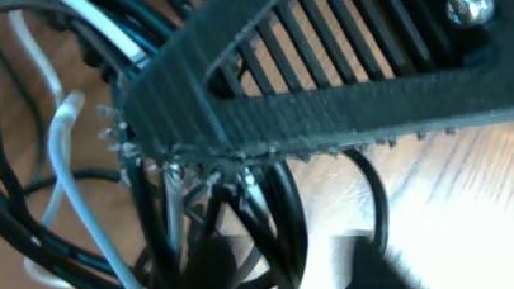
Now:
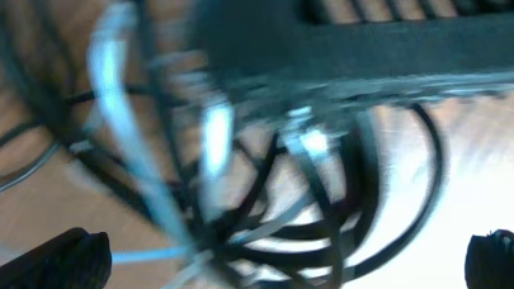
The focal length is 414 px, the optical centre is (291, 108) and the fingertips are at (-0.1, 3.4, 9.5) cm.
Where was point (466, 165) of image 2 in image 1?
[438, 187]
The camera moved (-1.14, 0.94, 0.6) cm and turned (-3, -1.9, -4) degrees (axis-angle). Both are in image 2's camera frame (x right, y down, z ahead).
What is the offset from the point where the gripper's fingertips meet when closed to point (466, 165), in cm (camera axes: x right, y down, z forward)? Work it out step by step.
In image 1: (438, 187)
Lens distortion: small
Corrected for the turn = (438, 187) rotated by (3, 1.9, 4) degrees = (447, 176)
Disparity in x = 447 - 466 = -19 px
Pixels from centre = 447 - 291 = 156 px
Depth = (focal length * move right - pixels from centre * move ahead) / disparity = (414 * (-1.14) - 156 * 0.6) / (-19) = (-471.96 - 93.6) / (-19) = -565.56 / (-19) = 29.8 cm
Right of the camera = (x - centre x) * depth / focal length = (466 - 291) * 29.8 / 414 = 12.6 cm
Down from the camera = (y - centre y) * depth / focal length = (165 - 108) * 29.8 / 414 = 4.1 cm
From the fingertips = (right, down, depth) - fingertips = (12.6, 4.1, 29.8) - (-0.1, 3.4, 9.5) = (12.7, 0.7, 20.3) cm
Is that point where the fingertips would close? no
